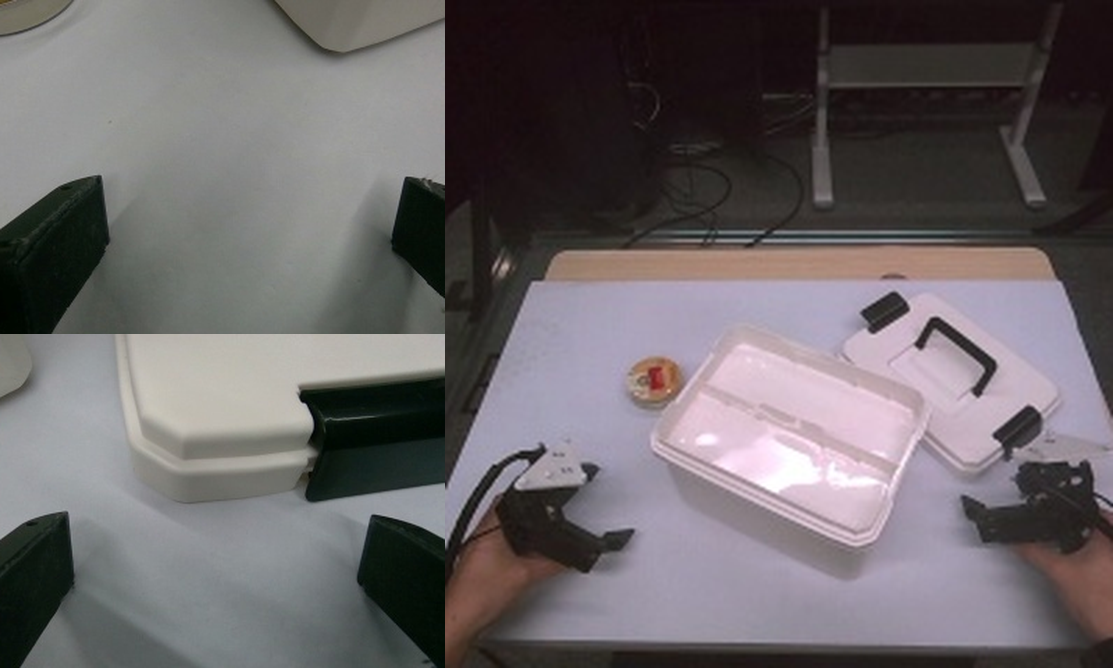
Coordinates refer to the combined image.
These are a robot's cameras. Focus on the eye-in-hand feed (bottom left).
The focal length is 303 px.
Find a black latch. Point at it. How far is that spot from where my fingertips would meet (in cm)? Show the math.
Where the fingertips would meet: pixel (208, 518), depth: about 11.2 cm
Black latch: pixel (391, 432), depth: about 9.4 cm
Ahead = object depth - fingertip depth = 9.4 - 11.2 = -1.8 cm
Right of the fingertips: about 5.6 cm
Down from the fingertips: about -2.8 cm
Distance = sqrt(ahead^2 + right^2 + down^2) = sqrt((-1.8)^2 + 5.6^2 + (-2.8)^2) = 6.5 cm
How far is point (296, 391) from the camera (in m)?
0.09
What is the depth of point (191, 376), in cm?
9.7
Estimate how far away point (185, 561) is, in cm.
9.9
